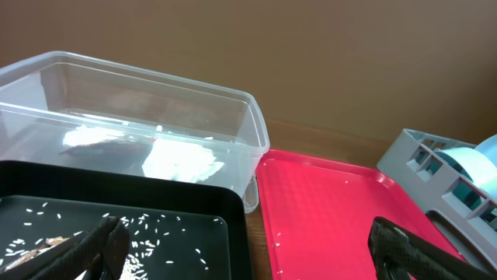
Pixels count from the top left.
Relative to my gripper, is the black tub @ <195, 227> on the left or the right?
Horizontally, the black tub @ <195, 227> is offset from the gripper to the left.

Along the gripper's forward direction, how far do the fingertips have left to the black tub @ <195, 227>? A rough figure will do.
Along where the gripper points, the separation between its tips and the black tub @ <195, 227> is 15 cm.

